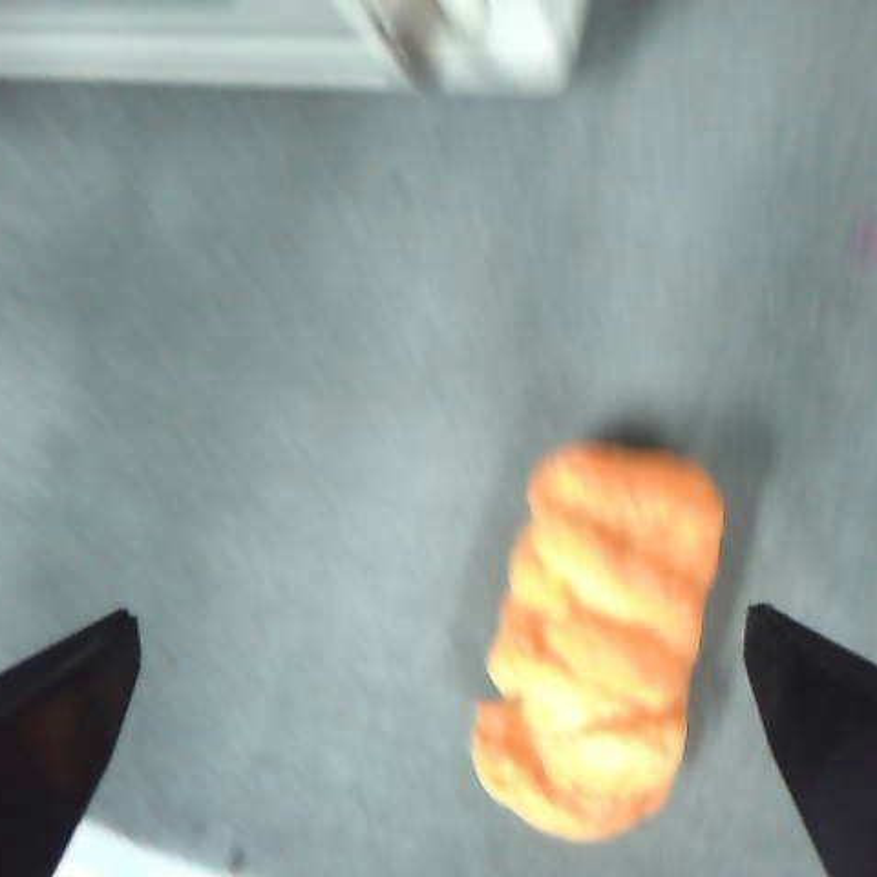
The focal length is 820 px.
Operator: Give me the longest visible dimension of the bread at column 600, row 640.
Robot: around 11.2 centimeters
